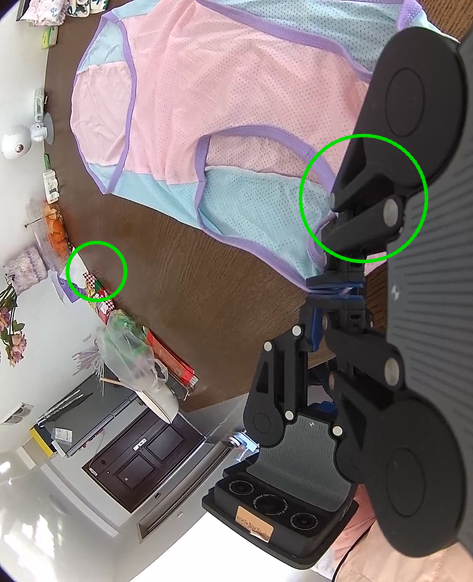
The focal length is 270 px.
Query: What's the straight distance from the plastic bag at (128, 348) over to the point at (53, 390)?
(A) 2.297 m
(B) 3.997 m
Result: A
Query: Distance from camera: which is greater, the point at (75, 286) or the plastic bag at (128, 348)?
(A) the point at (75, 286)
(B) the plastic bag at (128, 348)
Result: A
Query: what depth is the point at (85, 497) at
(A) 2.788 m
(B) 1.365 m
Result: A
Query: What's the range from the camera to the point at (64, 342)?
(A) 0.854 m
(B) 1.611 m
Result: B
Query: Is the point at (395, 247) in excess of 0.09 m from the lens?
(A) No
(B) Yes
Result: A
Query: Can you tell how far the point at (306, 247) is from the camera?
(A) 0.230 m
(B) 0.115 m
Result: A
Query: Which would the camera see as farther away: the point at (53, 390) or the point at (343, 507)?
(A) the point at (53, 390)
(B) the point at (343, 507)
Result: A
